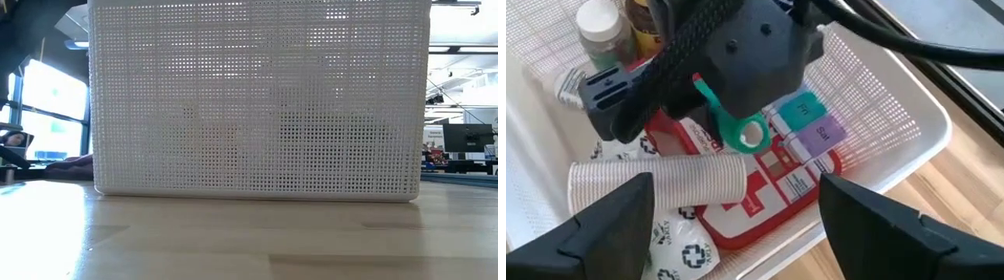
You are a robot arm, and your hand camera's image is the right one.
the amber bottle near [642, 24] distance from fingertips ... 13 in
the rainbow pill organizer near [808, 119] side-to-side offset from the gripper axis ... right 4 in
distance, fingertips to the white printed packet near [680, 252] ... 9 in
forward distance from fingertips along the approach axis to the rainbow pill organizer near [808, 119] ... 9 in
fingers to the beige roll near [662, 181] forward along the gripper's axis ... 7 in
